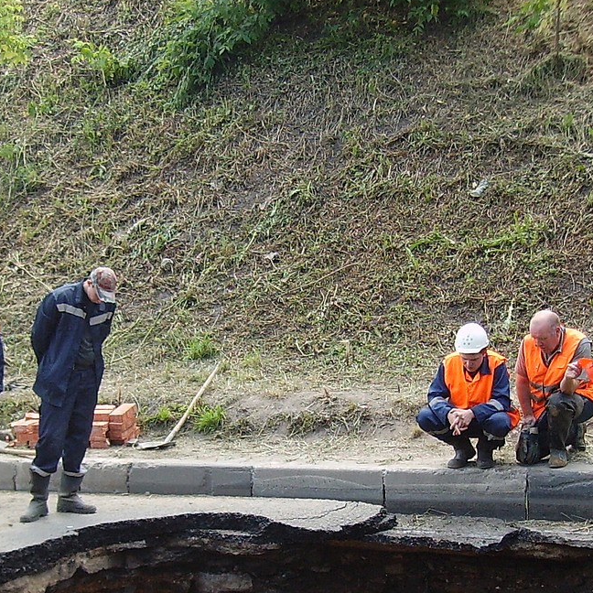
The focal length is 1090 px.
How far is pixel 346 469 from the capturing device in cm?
779

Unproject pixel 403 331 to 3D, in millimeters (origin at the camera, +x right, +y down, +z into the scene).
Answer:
(988, 327, 10035)

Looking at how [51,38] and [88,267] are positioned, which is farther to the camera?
[51,38]

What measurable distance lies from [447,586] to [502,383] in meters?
1.42

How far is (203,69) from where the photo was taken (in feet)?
43.7

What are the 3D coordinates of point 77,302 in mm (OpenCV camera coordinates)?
(-1478, 44, 7399)

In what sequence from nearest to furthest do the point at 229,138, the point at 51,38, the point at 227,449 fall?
the point at 227,449 < the point at 229,138 < the point at 51,38

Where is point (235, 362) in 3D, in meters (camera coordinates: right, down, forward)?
(-0.57, 0.62, 10.16)

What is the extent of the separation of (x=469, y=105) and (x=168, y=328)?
401cm

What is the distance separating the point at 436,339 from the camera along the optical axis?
989 cm

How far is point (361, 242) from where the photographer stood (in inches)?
433

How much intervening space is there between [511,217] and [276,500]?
14.4 ft

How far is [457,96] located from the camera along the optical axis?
1191cm

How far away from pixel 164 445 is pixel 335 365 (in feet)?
5.98

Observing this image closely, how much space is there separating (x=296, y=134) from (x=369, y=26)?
66.2 inches

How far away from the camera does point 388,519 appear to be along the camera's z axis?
23.0ft

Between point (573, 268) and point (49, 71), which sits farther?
point (49, 71)

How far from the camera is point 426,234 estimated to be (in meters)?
10.8

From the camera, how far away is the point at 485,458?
743 centimetres

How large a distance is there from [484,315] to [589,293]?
38.0 inches

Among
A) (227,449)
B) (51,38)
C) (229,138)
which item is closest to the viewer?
(227,449)

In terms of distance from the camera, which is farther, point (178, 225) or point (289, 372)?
point (178, 225)

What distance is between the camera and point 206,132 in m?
12.8
